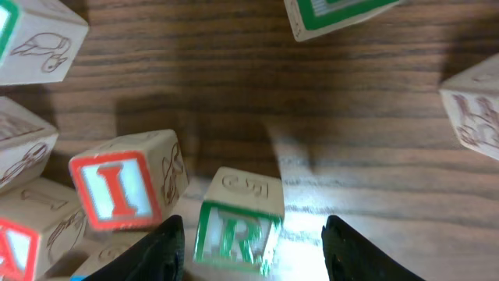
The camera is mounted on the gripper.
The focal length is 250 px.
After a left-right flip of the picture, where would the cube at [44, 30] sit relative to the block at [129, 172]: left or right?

right

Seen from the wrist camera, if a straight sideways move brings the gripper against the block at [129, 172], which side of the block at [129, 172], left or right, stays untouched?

left

